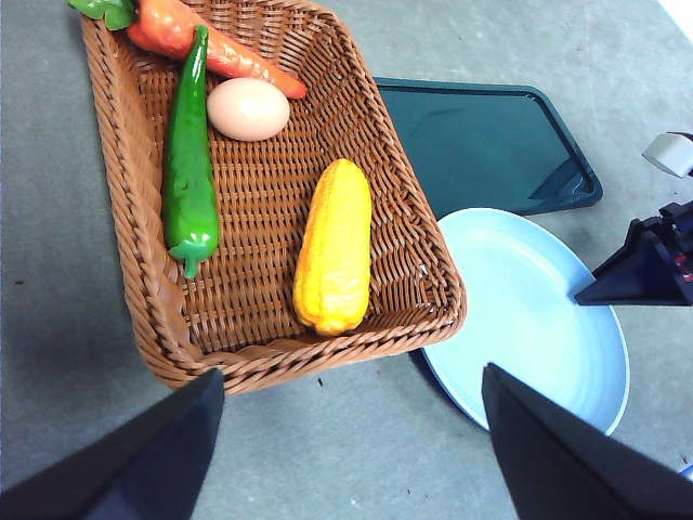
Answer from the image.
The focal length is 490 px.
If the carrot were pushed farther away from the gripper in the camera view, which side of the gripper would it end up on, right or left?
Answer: left
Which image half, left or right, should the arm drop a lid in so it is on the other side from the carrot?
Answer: right
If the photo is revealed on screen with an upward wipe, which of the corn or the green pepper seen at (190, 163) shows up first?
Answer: the corn
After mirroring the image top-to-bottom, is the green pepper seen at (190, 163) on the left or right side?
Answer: left
